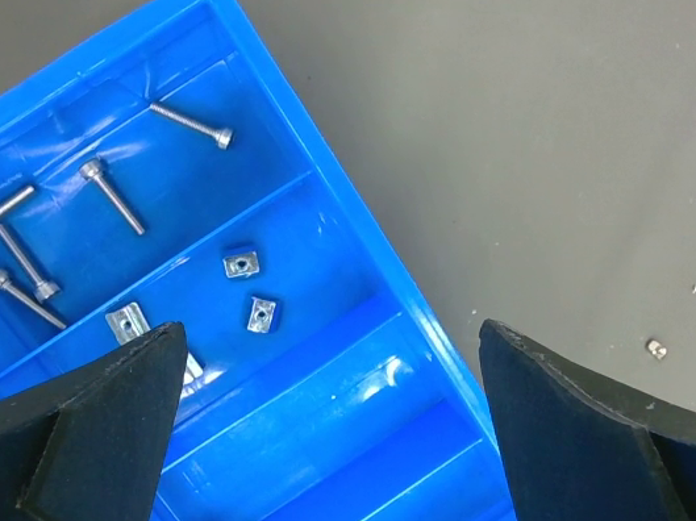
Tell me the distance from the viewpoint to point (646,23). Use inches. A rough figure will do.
roughly 13 in
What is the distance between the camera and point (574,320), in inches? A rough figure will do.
roughly 13 in
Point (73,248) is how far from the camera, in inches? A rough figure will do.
roughly 11 in
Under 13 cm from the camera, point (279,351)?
no
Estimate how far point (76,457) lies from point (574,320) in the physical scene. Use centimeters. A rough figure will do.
roughly 32 cm
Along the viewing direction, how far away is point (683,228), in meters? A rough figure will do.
roughly 0.35 m
